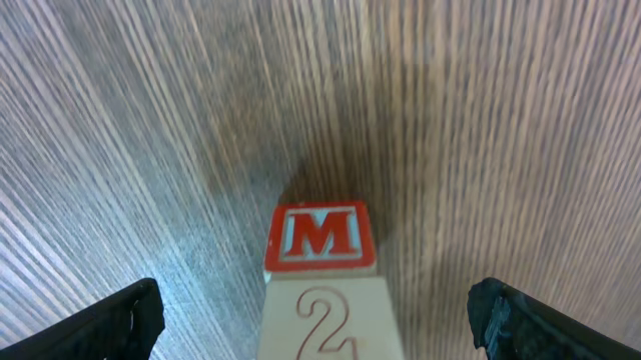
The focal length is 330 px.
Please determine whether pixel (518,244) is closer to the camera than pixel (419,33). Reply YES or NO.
NO
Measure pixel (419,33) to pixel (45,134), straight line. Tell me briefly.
Somewhere around 0.109 metres.
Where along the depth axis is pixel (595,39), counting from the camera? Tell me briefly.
Its depth is about 0.084 metres.
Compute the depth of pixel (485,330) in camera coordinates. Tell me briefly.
About 0.092 metres from the camera.
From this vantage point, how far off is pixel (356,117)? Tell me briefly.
It's about 0.094 metres away.
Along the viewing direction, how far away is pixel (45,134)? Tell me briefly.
0.094 metres from the camera.
